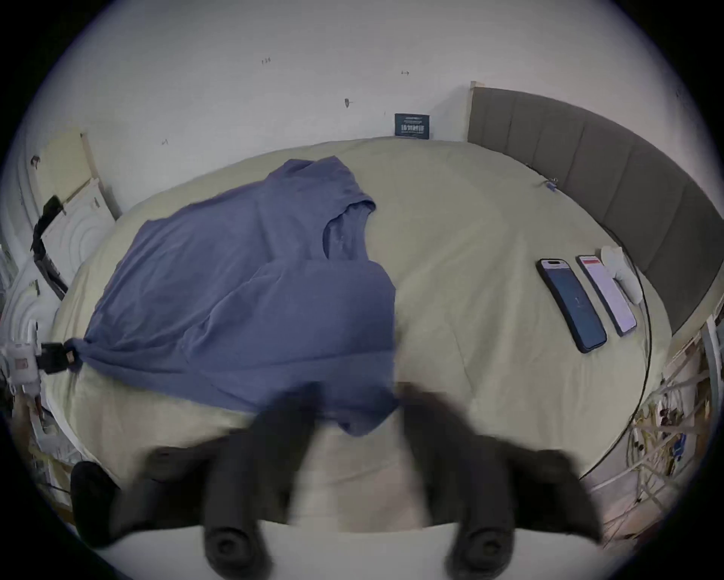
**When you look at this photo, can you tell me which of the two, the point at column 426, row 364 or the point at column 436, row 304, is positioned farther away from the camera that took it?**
point at column 436, row 304

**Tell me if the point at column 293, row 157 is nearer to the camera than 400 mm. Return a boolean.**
false

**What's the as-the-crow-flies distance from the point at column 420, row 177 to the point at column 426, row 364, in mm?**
403

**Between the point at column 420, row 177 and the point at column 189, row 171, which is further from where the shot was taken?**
point at column 189, row 171

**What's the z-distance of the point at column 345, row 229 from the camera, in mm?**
285

